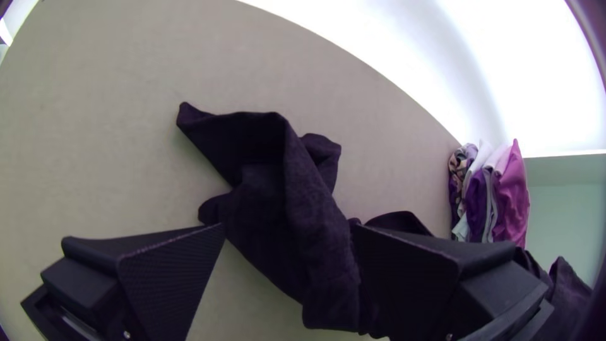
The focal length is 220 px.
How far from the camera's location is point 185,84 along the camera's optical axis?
18.6 cm

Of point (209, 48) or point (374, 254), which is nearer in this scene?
point (374, 254)

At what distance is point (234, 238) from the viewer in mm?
177

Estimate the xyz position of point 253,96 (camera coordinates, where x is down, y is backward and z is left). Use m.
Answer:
(-0.082, -0.218, 0.036)

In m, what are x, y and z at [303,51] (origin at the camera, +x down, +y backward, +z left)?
(-0.157, -0.247, -0.020)

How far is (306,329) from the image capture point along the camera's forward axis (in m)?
0.238

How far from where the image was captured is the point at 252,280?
0.691 ft

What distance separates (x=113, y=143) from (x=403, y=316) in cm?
24.2

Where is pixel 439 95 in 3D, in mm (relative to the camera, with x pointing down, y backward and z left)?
(-197, -422, -378)

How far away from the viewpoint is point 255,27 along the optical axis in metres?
0.218

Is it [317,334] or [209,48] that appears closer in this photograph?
[209,48]

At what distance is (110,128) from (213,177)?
0.118 meters

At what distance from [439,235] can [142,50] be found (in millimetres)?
617

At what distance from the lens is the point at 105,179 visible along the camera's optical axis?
150mm

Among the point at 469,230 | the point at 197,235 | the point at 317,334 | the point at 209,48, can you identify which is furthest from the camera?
the point at 469,230

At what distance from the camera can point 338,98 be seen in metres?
0.268

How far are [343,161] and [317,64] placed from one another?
132 mm

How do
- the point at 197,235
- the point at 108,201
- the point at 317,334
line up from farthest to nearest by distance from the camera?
the point at 317,334 → the point at 108,201 → the point at 197,235

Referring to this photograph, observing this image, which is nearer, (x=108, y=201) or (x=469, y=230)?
(x=108, y=201)

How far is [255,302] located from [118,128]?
9.03 inches

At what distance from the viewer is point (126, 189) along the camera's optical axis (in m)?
0.160

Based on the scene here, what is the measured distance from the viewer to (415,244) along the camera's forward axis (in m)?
0.060

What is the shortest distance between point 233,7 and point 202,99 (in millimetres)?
135
